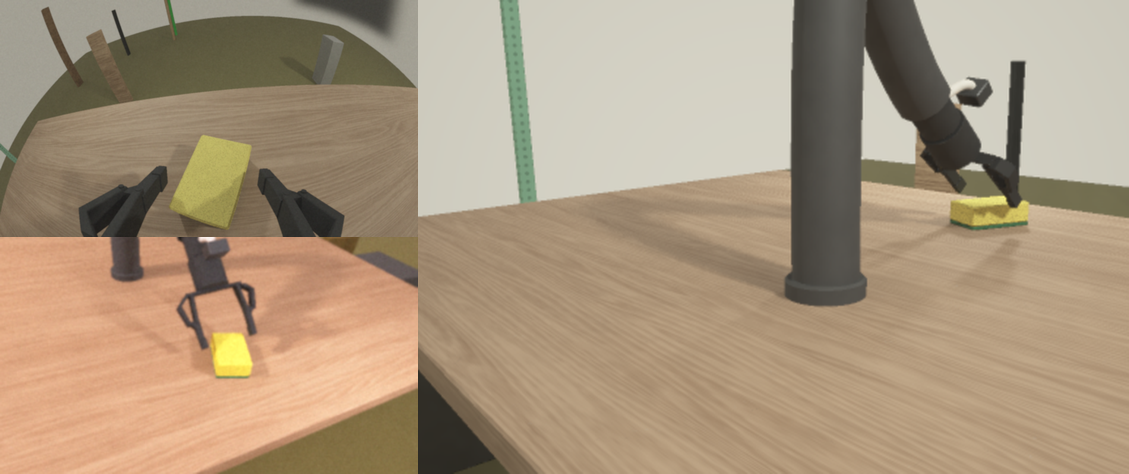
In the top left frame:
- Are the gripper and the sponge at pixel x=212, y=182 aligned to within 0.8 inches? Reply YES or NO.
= YES
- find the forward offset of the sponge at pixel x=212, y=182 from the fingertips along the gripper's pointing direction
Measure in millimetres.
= 6
